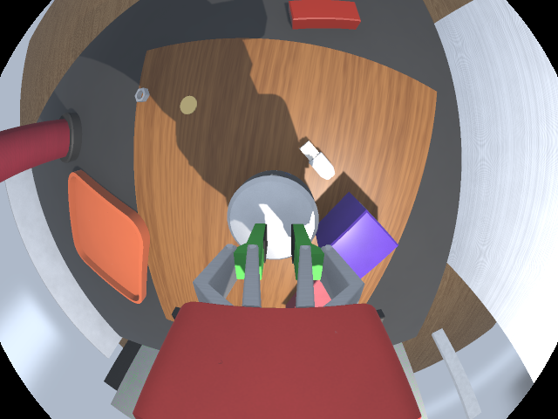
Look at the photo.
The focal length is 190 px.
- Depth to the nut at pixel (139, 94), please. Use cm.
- The nut at pixel (139, 94) sits about 15.7 centimeters away.
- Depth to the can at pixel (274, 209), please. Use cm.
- The can at pixel (274, 209) sits about 16.6 centimeters away.
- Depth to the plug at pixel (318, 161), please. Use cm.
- The plug at pixel (318, 161) sits about 16.8 centimeters away.
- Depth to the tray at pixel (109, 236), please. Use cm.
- The tray at pixel (109, 236) sits about 23.6 centimeters away.
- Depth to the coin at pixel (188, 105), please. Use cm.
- The coin at pixel (188, 105) sits about 16.4 centimeters away.
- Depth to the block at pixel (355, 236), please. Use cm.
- The block at pixel (355, 236) sits about 14.9 centimeters away.
